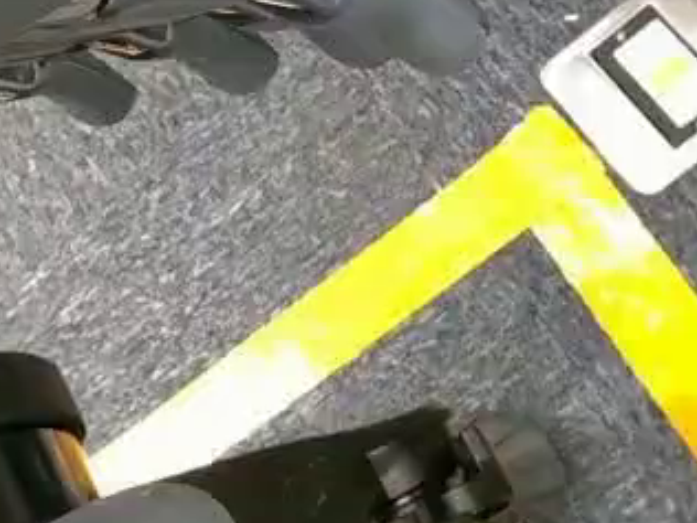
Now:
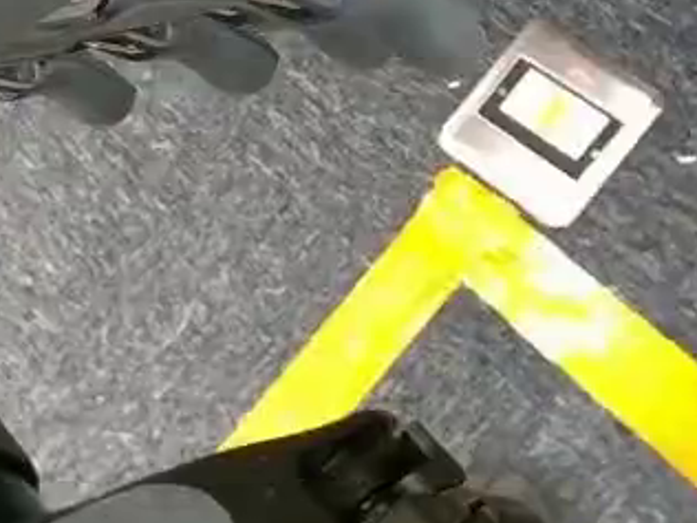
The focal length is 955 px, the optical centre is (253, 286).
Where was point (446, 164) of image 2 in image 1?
[542, 101]
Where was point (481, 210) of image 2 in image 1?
[567, 158]
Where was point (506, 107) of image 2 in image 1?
[620, 54]
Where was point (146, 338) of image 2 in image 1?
[196, 212]
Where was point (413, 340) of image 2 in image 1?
[465, 275]
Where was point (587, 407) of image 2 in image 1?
[626, 381]
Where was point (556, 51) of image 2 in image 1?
[689, 6]
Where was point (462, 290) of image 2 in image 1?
[527, 235]
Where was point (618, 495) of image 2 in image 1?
[634, 473]
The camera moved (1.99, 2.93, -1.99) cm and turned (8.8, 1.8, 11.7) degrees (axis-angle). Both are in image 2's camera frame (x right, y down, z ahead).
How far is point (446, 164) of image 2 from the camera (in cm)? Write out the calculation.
In image 1: (542, 101)
Lens distortion: small
Corrected for the turn = (542, 101) rotated by (-8.8, -1.8, -11.7) degrees = (476, 200)
Disparity in y = 200 - 164 = 36 px
Pixels from centre = 200 - 286 = -86 px
Depth = (focal length * move down - pixels from centre * move ahead) / disparity = (955 * 2.93 - (-86) * (-1.99)) / 36 = (2798.15 - 171.14) / 36 = 2627.01 / 36 = 73.0 cm
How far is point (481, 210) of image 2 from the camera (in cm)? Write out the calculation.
In image 1: (567, 158)
Lens distortion: small
Corrected for the turn = (567, 158) rotated by (-8.8, -1.8, -11.7) degrees = (513, 248)
Disparity in y = 248 - 210 = 38 px
Pixels from centre = 248 - 286 = -38 px
Depth = (focal length * move down - pixels from centre * move ahead) / disparity = (955 * 2.93 - (-38) * (-1.99)) / 38 = (2798.15 - 75.62) / 38 = 2722.53 / 38 = 71.6 cm
